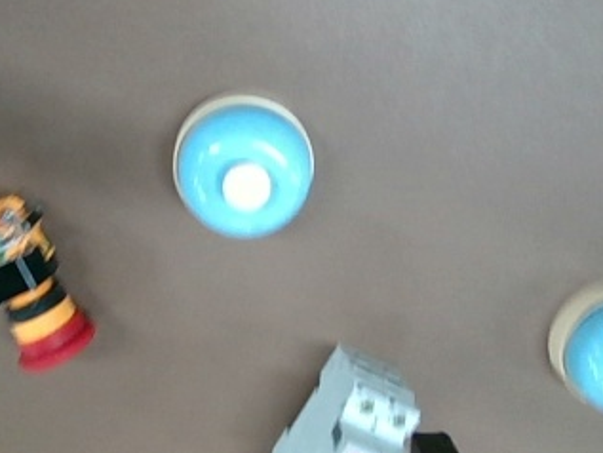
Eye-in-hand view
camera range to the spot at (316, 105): 33.5 centimetres
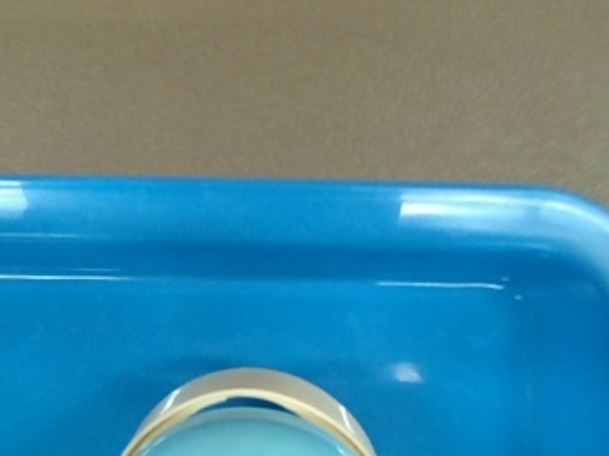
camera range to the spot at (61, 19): 17.6 centimetres
